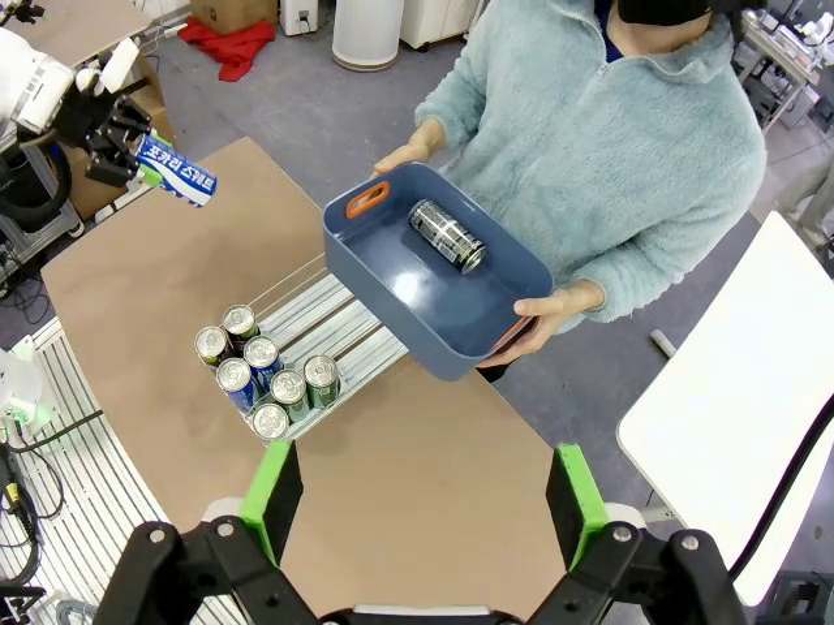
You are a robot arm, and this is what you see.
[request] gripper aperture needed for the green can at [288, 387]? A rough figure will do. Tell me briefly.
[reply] Roughly 2 in.
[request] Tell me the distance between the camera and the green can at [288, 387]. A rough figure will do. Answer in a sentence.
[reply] I'd say 26 in.
